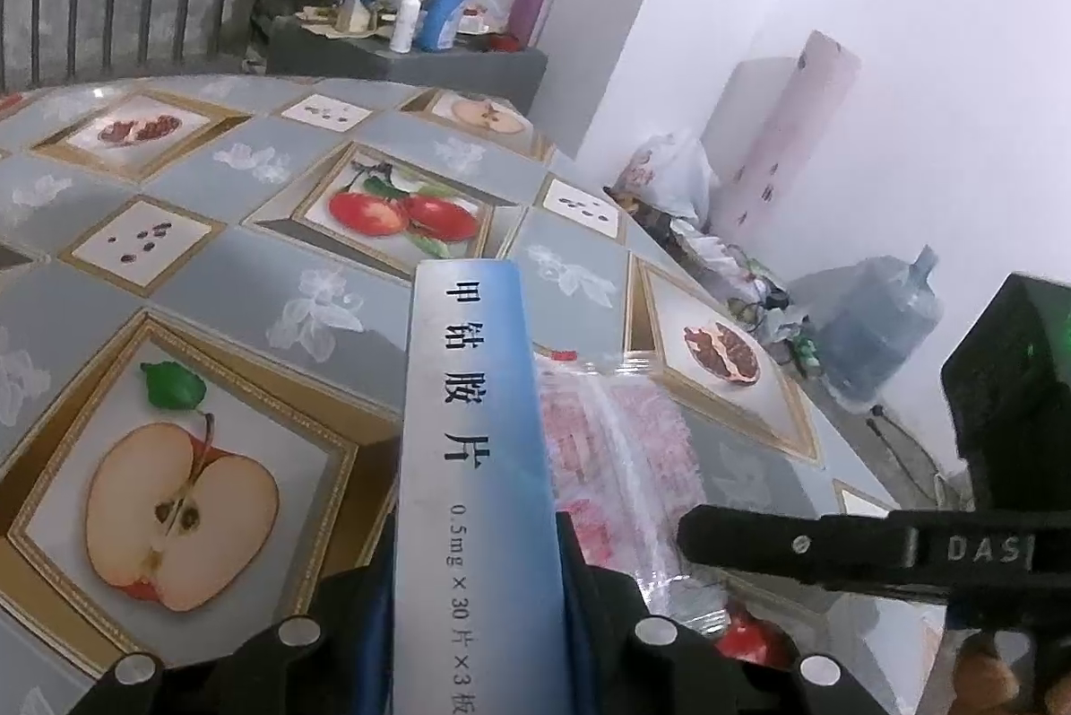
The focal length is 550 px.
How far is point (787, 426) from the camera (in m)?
0.28
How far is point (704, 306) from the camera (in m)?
0.34
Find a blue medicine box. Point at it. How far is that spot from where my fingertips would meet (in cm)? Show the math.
Where the fingertips would meet: at (480, 537), depth ≈ 13.1 cm
Blue medicine box: at (478, 505), depth ≈ 10.2 cm
Ahead = object depth − fingertip depth = 10.2 − 13.1 = -2.9 cm
Right of the fingertips ≈ 0.0 cm
Down from the fingertips ≈ -1.4 cm
Total distance = √(ahead² + right² + down²) = √((-2.9)² + 0.0² + (-1.4)²) = 3.2 cm
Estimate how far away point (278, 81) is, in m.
0.40
